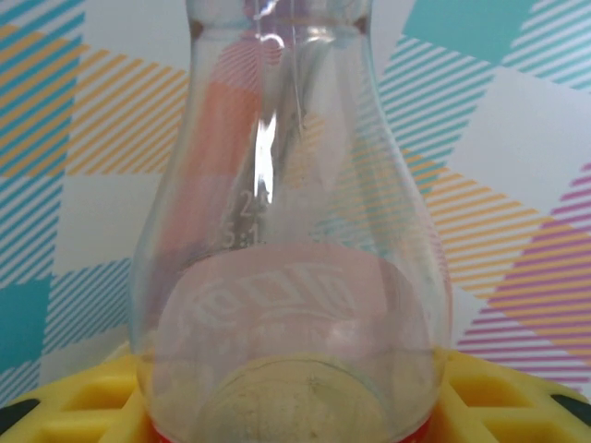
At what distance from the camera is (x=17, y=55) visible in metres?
0.19

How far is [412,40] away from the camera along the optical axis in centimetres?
31.2

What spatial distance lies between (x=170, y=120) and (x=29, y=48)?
10.8 cm

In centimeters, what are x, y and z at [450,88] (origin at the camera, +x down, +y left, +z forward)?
(-11.3, -13.4, 30.2)

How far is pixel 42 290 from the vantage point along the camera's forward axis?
0.913 ft

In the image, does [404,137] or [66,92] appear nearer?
[66,92]

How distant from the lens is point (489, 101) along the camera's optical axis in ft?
0.94

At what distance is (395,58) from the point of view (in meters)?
0.32

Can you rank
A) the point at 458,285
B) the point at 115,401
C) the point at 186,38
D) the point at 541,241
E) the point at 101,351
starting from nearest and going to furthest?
the point at 115,401, the point at 186,38, the point at 541,241, the point at 458,285, the point at 101,351

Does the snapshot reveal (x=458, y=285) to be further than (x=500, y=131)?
Yes

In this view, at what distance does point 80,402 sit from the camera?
0.07 m

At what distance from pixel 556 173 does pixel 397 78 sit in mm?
149

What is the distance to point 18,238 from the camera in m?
0.24

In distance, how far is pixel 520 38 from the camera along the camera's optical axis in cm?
27.2

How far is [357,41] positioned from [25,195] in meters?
0.28

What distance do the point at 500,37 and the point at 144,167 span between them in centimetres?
29.9

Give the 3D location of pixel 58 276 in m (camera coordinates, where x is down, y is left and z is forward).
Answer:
(0.043, 0.183, 0.284)

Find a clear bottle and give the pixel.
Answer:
(291,231)
